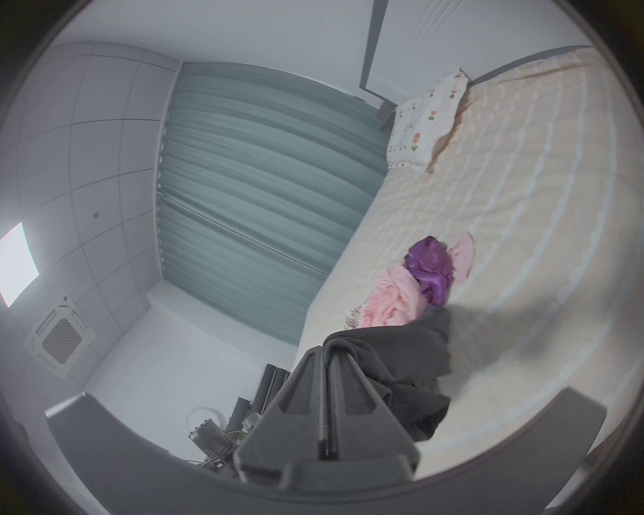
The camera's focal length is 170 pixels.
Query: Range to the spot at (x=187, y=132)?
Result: 4.4 feet.
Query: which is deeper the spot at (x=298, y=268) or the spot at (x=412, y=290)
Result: The spot at (x=298, y=268).
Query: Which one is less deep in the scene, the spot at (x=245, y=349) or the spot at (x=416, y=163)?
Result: The spot at (x=416, y=163).
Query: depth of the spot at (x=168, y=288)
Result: 8.1 feet.
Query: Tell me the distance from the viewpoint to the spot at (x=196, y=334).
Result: 7.7 feet.
